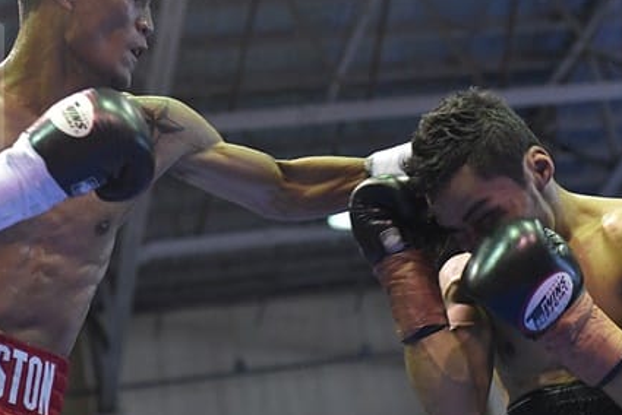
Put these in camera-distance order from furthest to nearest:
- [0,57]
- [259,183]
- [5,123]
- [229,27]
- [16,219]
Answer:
[229,27] > [0,57] > [259,183] > [5,123] > [16,219]

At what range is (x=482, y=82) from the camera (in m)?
8.27

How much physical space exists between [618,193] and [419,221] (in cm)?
825

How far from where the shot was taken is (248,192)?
2.41 metres

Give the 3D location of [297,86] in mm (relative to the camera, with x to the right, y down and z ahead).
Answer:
(-97, -883, 8190)

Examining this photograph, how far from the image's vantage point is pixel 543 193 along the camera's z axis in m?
2.07

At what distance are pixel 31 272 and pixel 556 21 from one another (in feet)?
22.9

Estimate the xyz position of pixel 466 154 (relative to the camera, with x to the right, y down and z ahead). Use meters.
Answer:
(0.27, -0.09, 1.98)

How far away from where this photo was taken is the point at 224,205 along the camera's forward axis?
9660 mm

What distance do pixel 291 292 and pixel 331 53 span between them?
4075 millimetres

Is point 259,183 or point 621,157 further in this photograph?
point 621,157

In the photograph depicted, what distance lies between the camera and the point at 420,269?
2.07 metres

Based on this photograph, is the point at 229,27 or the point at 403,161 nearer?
the point at 403,161

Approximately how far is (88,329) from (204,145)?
860cm

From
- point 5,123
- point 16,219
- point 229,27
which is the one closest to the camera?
point 16,219

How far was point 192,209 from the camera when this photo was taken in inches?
380

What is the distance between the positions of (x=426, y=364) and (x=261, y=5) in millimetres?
5845

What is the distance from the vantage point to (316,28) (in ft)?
26.1

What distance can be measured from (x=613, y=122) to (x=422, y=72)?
76.8 inches

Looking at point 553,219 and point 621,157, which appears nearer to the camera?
point 553,219

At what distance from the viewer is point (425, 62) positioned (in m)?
8.48

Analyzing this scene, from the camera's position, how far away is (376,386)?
11440 millimetres

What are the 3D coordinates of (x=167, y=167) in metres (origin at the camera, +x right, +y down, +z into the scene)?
(-0.29, -0.08, 2.29)
